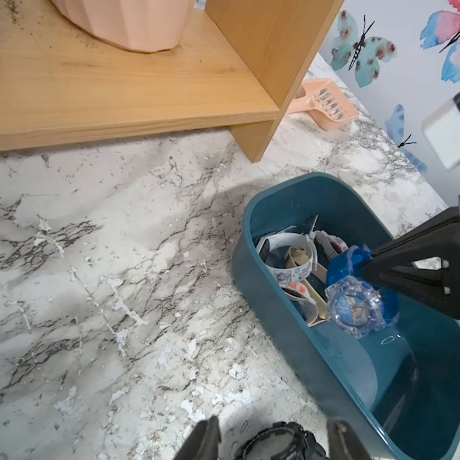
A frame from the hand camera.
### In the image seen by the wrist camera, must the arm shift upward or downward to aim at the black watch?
down

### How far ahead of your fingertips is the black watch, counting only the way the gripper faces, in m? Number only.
0.048

